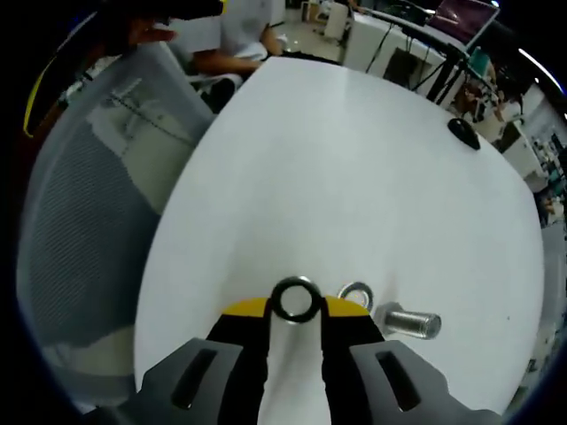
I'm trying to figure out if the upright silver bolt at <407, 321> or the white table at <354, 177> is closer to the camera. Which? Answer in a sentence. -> Of the upright silver bolt at <407, 321> and the white table at <354, 177>, the one in front from the camera's view is the upright silver bolt.
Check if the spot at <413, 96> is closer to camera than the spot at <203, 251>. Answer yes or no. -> no
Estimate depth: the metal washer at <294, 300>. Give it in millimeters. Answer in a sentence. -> From the lens, the metal washer at <294, 300> is about 149 millimeters away.
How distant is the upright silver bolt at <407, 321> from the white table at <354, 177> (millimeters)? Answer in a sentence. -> The segment joining the white table at <354, 177> and the upright silver bolt at <407, 321> has a length of 152 millimeters.
